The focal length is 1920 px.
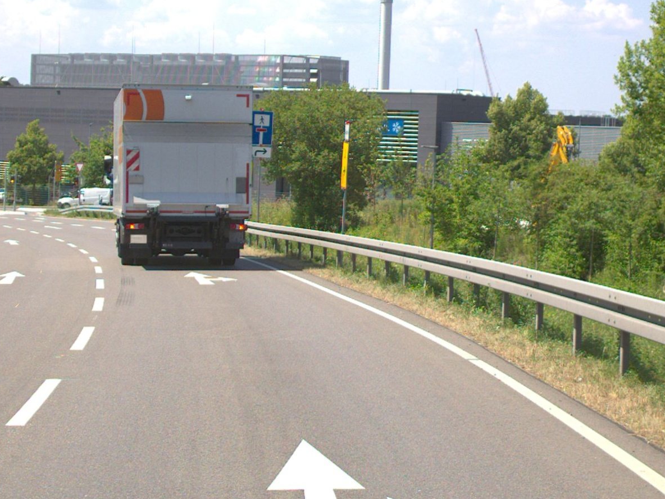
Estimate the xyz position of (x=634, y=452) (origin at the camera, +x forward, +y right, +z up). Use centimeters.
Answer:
(1163, 182, -122)

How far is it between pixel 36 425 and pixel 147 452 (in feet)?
4.89

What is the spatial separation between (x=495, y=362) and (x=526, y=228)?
54.0m

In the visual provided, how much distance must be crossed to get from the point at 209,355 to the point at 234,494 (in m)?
8.06

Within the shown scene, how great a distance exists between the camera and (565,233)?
64.4 m

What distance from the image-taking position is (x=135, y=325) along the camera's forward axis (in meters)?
21.8

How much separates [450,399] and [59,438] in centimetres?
360

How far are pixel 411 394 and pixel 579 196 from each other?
4940cm

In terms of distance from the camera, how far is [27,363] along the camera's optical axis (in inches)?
669

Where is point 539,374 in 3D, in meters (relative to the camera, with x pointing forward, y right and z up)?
(16.32, 1.75, -1.05)

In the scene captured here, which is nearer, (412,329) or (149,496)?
(149,496)

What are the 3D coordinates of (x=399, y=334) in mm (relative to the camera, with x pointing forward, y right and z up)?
(20454, 713, -895)

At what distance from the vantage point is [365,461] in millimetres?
10975

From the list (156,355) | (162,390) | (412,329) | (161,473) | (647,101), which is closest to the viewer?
(161,473)

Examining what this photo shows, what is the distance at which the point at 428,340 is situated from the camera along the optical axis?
20050 millimetres

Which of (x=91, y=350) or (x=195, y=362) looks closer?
(x=195, y=362)

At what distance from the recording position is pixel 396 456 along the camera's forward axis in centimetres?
1122

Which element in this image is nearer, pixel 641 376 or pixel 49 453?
pixel 49 453

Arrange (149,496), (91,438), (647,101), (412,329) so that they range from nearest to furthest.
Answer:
(149,496) < (91,438) < (412,329) < (647,101)

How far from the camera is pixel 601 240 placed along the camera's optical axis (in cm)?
6106

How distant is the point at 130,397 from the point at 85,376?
1347mm

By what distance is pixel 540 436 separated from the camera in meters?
12.4

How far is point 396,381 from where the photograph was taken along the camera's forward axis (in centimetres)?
1565
